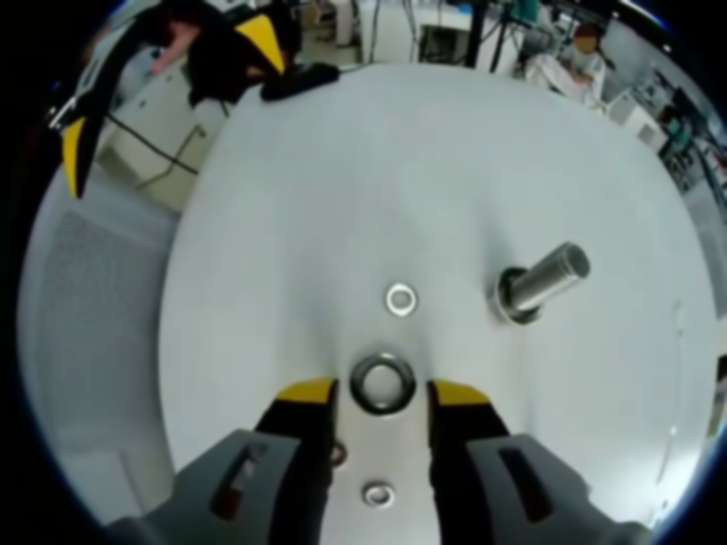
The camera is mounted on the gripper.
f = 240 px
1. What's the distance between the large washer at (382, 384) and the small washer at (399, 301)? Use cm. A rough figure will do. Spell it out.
five centimetres
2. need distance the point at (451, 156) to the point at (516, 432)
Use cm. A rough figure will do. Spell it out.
twenty-one centimetres
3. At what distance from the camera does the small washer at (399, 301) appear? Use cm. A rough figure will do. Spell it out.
fourteen centimetres
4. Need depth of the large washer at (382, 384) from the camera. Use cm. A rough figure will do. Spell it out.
twelve centimetres
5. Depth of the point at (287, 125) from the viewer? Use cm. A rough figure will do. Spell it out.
twenty centimetres
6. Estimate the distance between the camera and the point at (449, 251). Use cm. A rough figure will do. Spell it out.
fifteen centimetres
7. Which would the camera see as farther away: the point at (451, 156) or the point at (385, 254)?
the point at (451, 156)
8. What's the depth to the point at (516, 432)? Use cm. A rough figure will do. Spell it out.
ten centimetres
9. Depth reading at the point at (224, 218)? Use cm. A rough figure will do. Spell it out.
seventeen centimetres
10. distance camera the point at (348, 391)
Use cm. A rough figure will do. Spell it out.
twelve centimetres
